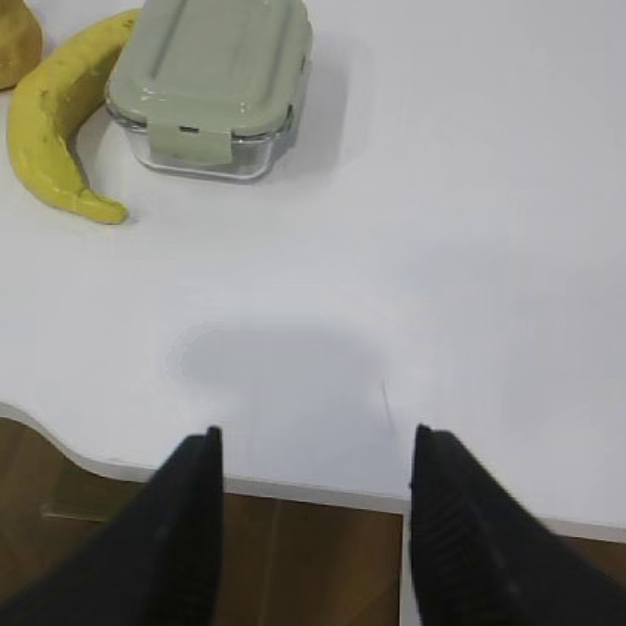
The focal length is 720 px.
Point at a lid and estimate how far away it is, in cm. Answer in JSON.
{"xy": [209, 70], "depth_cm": 38.4}
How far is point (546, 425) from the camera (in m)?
0.35
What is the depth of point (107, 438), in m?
0.33
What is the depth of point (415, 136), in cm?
46.4
